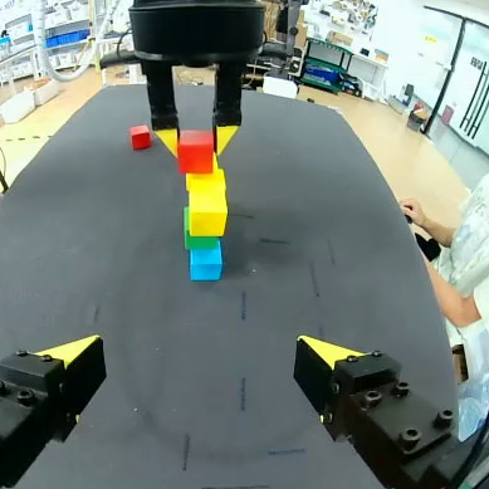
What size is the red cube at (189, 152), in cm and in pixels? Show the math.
Actual size ~ 3.0 cm
Opposite edges: (177, 152), (213, 152)
Apparent size = 213 - 177 = 36 px
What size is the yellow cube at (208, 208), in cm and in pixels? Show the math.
Actual size ~ 4.1 cm
Opposite edges: (208, 187), (208, 235)
Apparent size = 235 - 187 = 48 px
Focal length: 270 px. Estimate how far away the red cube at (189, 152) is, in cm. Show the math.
Distance = focal length * actual size / apparent size = 270 * 3.0 / 36 = 22.5 cm
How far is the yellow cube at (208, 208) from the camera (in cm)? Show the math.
Distance = focal length * actual size / apparent size = 270 * 4.1 / 48 = 23.1 cm
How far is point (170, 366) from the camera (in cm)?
21.7
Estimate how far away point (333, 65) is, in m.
2.76
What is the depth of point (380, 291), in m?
0.28
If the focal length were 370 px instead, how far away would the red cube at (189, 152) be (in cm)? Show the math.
Distance = focal length * actual size / apparent size = 370 * 3.0 / 36 = 30.8 cm
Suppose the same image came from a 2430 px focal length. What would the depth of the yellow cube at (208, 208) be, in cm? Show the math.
Distance = focal length * actual size / apparent size = 2430 * 4.1 / 48 = 207.6 cm
